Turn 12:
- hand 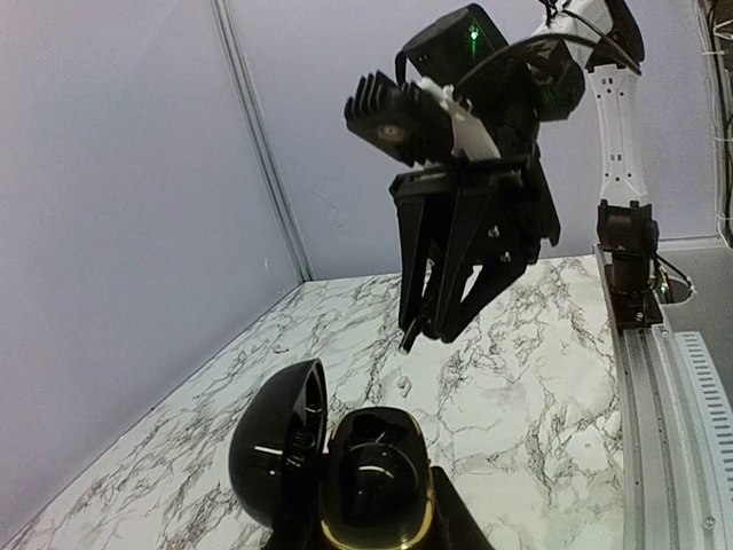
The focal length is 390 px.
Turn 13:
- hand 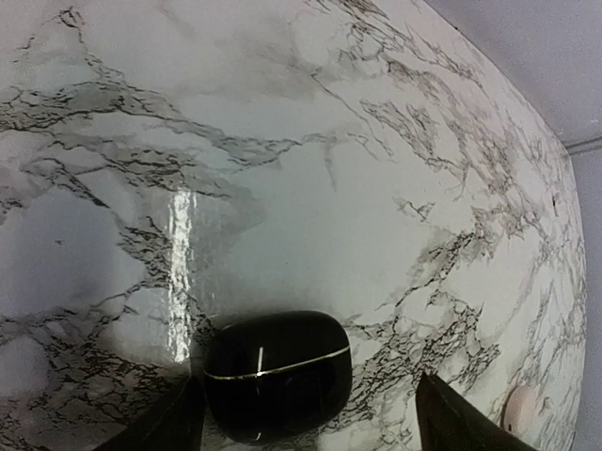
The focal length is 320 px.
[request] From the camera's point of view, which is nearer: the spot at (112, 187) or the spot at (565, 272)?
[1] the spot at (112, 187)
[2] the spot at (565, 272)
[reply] 1
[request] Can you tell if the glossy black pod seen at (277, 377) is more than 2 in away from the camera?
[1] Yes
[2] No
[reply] 1
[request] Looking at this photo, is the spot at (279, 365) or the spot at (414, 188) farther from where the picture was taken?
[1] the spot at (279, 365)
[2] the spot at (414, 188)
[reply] 2
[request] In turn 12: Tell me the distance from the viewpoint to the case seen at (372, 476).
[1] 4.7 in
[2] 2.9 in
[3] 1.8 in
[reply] 2
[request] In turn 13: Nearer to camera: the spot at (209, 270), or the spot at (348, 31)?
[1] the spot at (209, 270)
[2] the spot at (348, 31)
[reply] 1
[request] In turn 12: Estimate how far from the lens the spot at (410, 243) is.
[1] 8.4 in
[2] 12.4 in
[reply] 1
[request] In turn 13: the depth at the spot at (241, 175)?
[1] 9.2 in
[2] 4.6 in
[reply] 2
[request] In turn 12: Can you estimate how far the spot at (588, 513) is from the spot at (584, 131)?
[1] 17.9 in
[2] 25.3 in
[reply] 2
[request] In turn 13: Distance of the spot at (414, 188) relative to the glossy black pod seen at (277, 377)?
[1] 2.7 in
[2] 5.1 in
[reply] 2
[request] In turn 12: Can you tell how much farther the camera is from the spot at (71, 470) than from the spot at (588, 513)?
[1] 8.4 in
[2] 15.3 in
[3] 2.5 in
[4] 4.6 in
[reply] 1
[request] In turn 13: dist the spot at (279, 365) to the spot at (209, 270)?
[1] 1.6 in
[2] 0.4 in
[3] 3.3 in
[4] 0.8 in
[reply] 1
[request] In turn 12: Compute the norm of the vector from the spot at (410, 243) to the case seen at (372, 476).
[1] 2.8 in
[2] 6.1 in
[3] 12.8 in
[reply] 2
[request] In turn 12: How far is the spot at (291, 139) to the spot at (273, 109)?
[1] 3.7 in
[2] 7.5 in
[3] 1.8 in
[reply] 1
